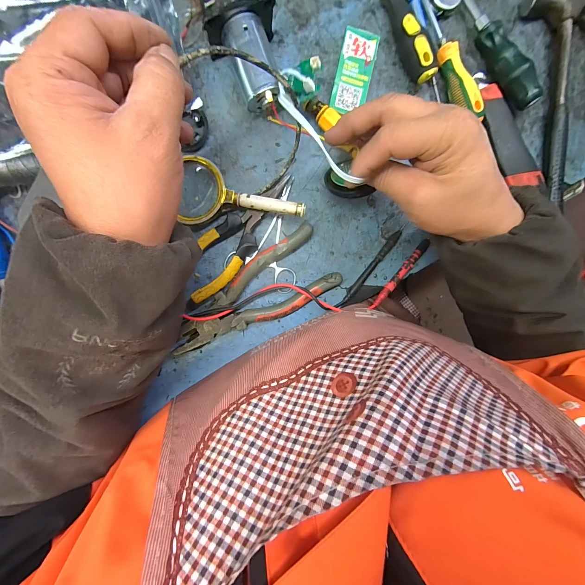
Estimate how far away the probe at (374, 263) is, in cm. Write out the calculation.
Opposite edges: (401, 229), (340, 306)
Physical size parallel to the image plane ≈ 11.2 cm
Apparent size = √((401 − 340)² + (306 − 229)²) = 98 px
Focal length ≈ 280 px
Depth = focal length × physical size ÷ apparent size = 280 × 11.2 ÷ 98 = 32.0 cm
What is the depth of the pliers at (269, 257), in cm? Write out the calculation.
Opposite edges: (173, 354), (311, 225)
Physical size parallel to the image plane ≈ 20.4 cm
Apparent size = √((311 − 173)² + (354 − 225)²) = 189 px
Depth = focal length × physical size ÷ apparent size = 280 × 20.4 ÷ 189 = 30.2 cm
